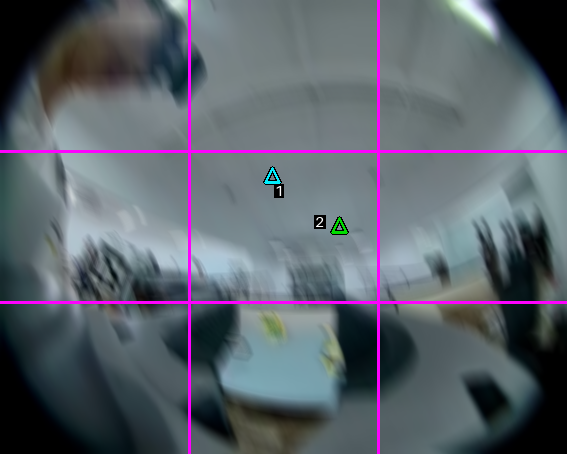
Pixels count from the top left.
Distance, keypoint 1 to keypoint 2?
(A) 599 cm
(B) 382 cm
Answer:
B
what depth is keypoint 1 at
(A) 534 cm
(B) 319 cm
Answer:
B
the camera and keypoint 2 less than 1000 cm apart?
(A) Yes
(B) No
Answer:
A
